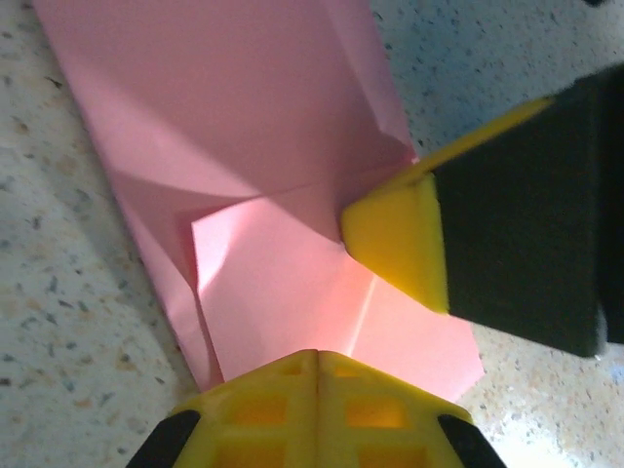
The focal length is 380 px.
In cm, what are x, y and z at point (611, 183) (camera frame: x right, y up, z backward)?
(5.6, 0.9, -7.0)

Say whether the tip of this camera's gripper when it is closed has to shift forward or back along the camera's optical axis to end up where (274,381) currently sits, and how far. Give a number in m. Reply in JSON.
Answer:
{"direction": "back", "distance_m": 0.019}

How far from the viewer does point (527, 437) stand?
0.528 ft

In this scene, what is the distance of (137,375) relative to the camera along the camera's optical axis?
0.09m

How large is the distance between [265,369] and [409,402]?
0.098 feet

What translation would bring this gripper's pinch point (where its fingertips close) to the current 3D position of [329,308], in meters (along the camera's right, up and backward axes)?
(0.004, 0.011, -0.023)

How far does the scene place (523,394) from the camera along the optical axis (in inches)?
6.31

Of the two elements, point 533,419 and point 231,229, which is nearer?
point 231,229

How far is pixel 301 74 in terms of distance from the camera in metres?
0.12

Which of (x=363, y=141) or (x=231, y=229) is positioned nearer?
(x=231, y=229)

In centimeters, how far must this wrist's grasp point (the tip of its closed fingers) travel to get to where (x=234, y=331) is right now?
2.5

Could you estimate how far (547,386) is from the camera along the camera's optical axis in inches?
6.64

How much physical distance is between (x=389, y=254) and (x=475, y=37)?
0.11 m

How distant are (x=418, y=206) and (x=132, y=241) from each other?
0.07 metres

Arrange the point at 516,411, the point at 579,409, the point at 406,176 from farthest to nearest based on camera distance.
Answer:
the point at 579,409, the point at 516,411, the point at 406,176

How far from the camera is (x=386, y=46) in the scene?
132mm

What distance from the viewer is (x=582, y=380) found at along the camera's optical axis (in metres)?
0.18

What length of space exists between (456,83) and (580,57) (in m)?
0.10

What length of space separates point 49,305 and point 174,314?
0.088 ft

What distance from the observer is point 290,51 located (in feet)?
0.37

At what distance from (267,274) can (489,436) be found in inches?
4.58

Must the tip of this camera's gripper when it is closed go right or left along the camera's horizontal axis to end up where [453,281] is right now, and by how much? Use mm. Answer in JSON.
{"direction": "right", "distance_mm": 32}

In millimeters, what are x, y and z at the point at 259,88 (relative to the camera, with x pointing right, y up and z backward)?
(-15, 42, -109)

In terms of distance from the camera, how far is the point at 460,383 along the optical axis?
0.468 ft

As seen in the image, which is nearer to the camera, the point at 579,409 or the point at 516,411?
the point at 516,411

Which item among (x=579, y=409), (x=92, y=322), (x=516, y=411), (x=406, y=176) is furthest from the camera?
(x=579, y=409)

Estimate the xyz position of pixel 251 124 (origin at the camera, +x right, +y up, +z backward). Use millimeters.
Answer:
(-17, 31, -107)
